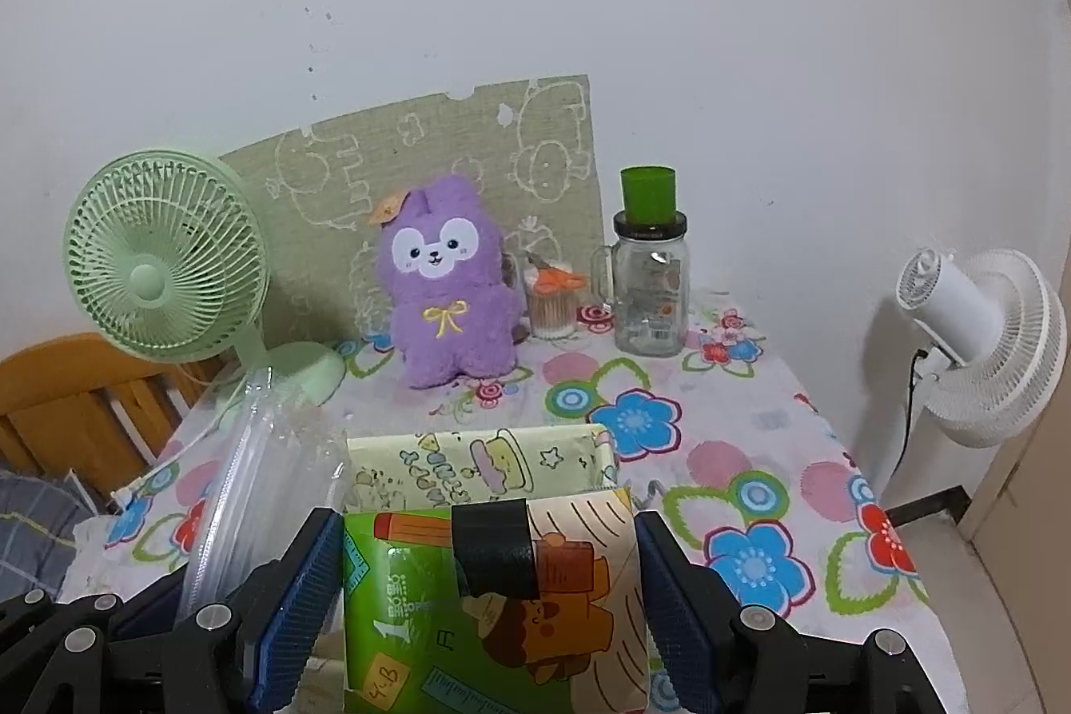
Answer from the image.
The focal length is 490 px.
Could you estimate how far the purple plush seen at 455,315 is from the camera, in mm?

475 millimetres

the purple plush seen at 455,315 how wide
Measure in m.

0.12 metres

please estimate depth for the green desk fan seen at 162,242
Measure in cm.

33 centimetres

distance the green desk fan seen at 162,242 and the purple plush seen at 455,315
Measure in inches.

11 inches

